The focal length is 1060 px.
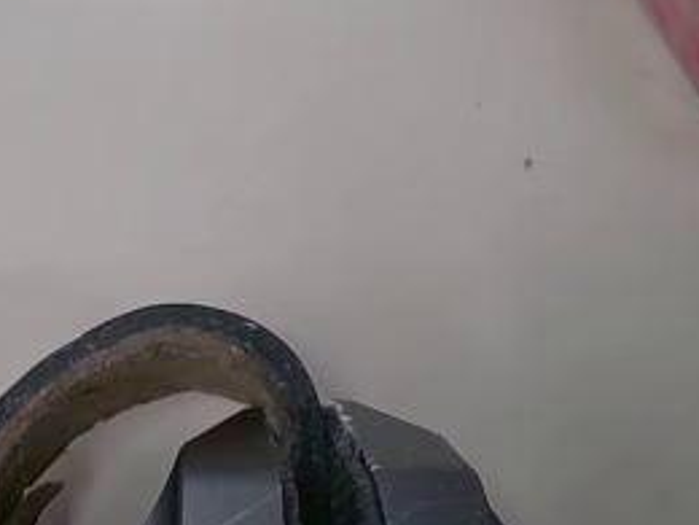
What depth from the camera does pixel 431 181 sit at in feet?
0.39

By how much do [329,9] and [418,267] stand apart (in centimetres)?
3.4

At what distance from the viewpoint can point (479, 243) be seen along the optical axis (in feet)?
0.38

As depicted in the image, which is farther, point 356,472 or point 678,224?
point 678,224

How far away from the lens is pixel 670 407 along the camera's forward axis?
0.364 feet

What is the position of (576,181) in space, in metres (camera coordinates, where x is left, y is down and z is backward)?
(-0.024, -0.009, -0.121)

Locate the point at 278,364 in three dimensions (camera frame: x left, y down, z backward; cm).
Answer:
(0.7, 0.9, -9.5)

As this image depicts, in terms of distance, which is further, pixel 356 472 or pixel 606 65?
pixel 606 65

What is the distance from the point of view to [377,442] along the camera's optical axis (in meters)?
0.09

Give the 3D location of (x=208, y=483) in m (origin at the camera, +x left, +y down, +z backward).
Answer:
(0.011, 0.017, -0.079)

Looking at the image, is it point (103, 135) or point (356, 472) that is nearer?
point (356, 472)

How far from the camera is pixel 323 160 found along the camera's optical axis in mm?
119

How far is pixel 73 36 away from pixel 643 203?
0.220ft

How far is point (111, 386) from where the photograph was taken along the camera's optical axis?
3.90 inches

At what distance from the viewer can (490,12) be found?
5.10 inches

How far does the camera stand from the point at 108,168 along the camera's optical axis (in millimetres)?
116

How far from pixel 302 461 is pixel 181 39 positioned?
56 mm

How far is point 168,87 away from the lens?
12.1 centimetres

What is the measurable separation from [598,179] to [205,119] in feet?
0.14

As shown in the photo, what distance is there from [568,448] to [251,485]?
0.04 metres

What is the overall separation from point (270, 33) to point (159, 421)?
0.05m
